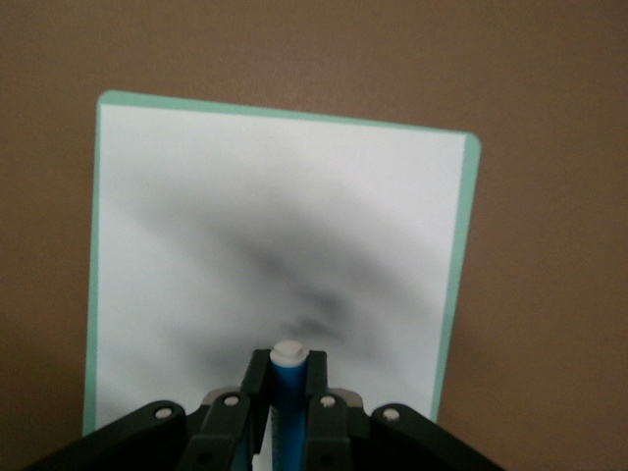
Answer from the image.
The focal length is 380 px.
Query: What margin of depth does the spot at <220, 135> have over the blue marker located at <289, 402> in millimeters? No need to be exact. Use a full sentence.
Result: The depth gap between the blue marker located at <289, 402> and the farther spot at <220, 135> is 66 millimeters.
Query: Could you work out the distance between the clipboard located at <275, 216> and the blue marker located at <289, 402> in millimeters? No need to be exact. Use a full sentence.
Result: The clipboard located at <275, 216> and the blue marker located at <289, 402> sit about 106 millimeters from each other.
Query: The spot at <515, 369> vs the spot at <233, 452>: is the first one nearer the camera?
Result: nope
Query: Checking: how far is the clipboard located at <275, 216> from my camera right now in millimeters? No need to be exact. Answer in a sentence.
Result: The camera's distance to the clipboard located at <275, 216> comes out to 221 millimeters.
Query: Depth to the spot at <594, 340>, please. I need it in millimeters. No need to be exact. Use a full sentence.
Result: As far as I can tell, the spot at <594, 340> is 233 millimeters from the camera.
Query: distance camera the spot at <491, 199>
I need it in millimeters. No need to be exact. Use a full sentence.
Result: The distance between the lens and the spot at <491, 199> is 222 millimeters.
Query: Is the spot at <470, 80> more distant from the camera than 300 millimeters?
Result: nope
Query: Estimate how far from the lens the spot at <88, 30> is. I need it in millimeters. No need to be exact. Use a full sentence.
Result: The picture puts the spot at <88, 30> at a depth of 209 millimeters.
